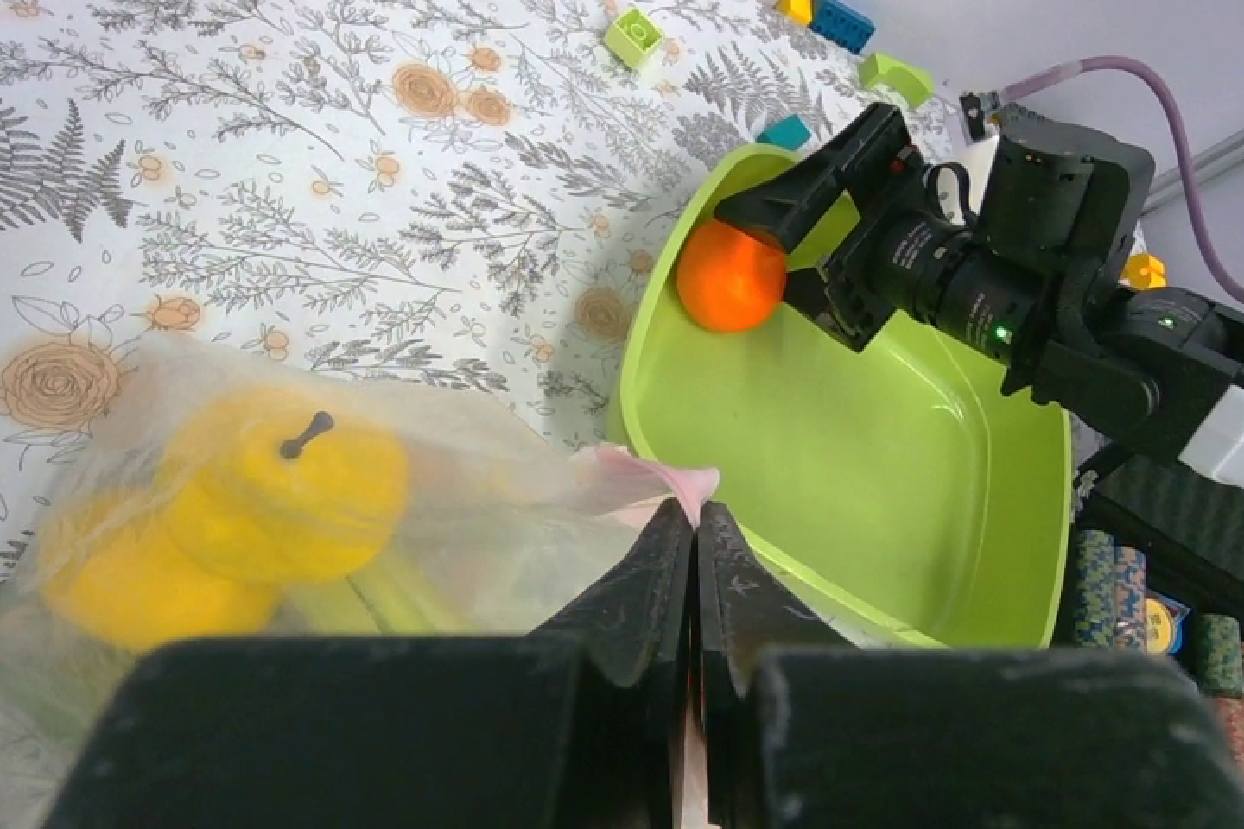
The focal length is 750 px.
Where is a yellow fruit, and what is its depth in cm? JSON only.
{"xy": [123, 586], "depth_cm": 28.5}
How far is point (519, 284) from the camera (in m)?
0.466
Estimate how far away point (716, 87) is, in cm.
61.4
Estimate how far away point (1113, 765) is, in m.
0.030
